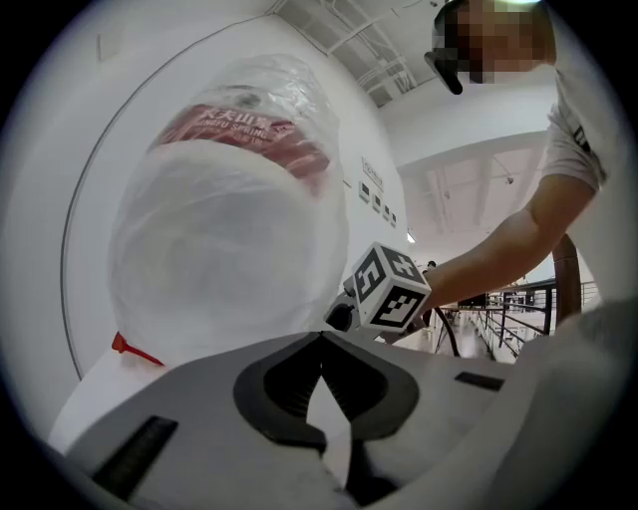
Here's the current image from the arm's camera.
### How far is the point at (387, 126) from the point at (330, 313)? Use centimeters.
Roughly 221.2 cm

### what depth is the point at (251, 160) at
Use centimeters.
Roughly 9.8 cm

### Give me the range from the camera to the point at (249, 164). Use centimeters.
Roughly 9.8 cm

### how far away is the point at (330, 313) from the camera in this shot
Use centimeters.
Roughly 25.6 cm

### From this vantage point, how far off is the point at (234, 206)? Use centimeters.
Roughly 9.7 cm

### The point at (422, 239) or the point at (276, 201), which one's closer?
The point at (276, 201)

### From where this photo was taken, how far away is the point at (387, 126)? Use centimeters.
Roughly 142.1 cm

